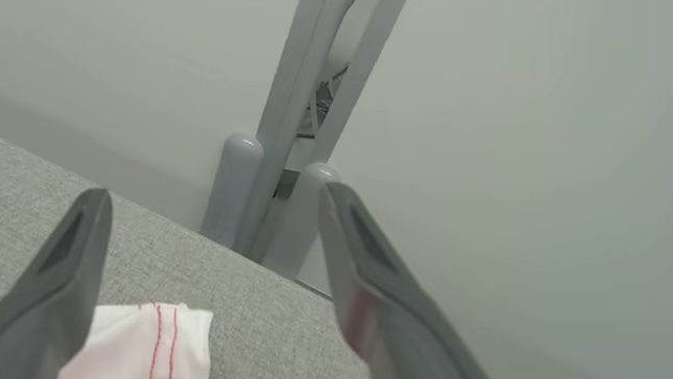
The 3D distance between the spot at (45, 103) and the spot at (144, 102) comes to 11.4 cm.
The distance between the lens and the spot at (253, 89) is 43.4 cm.
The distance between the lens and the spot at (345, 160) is 46.4 cm.
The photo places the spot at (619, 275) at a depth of 45.2 cm.
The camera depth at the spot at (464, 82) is 40.3 cm.
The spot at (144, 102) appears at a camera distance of 46.4 cm.
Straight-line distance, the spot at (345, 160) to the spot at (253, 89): 10.1 cm.
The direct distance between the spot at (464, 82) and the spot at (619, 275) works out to 19.1 cm.
